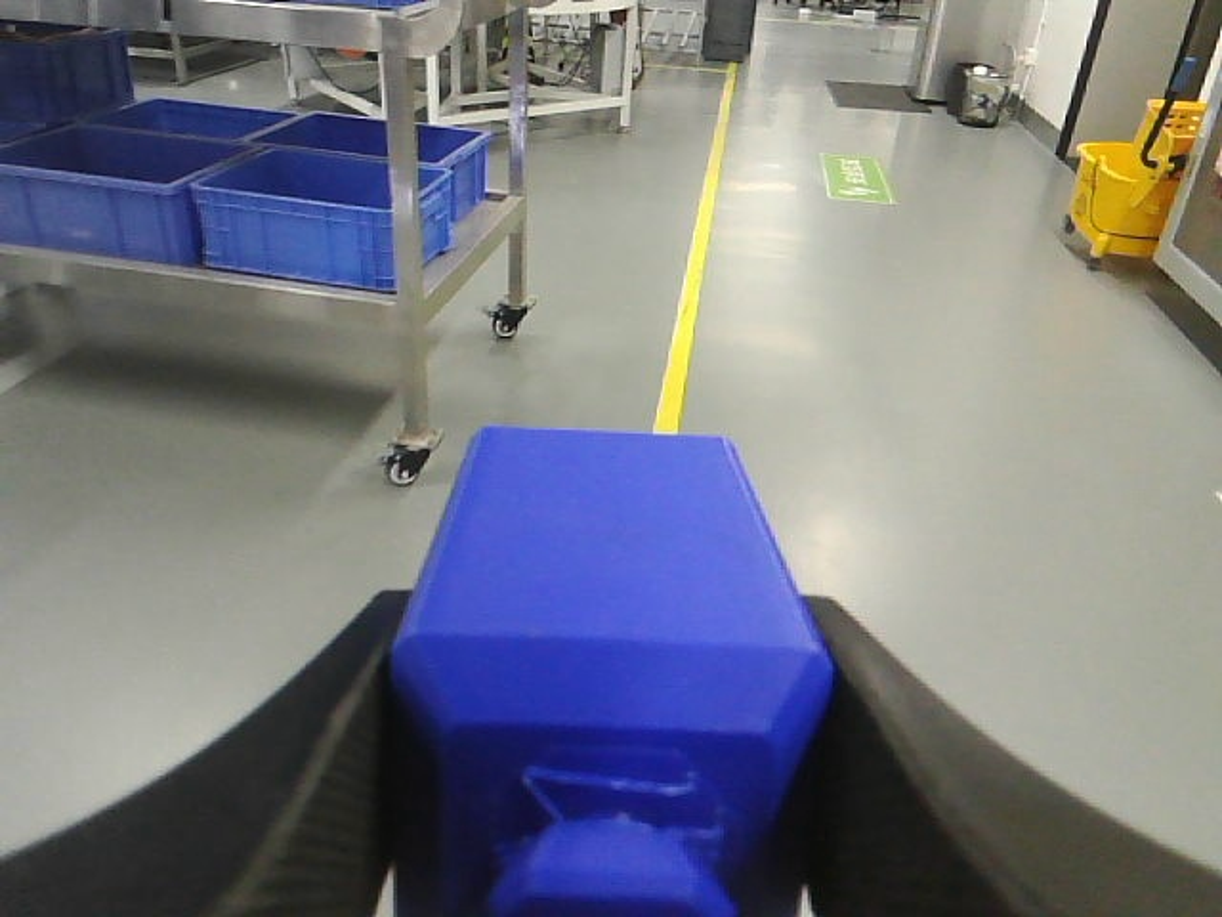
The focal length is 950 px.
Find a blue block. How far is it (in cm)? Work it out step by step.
Position in the image: (613, 658)
Endpoints: (399, 698), (806, 612)
Apparent span = √((806 − 399)² + (698 − 612)²) = 416 px
Physical span ≈ 4.4 cm
Distance from the camera = focal length × physical span / apparent span = 950 × 4.4 / 416 = 10.0 cm
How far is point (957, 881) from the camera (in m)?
0.068
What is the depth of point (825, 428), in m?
2.206
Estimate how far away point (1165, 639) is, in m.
1.651
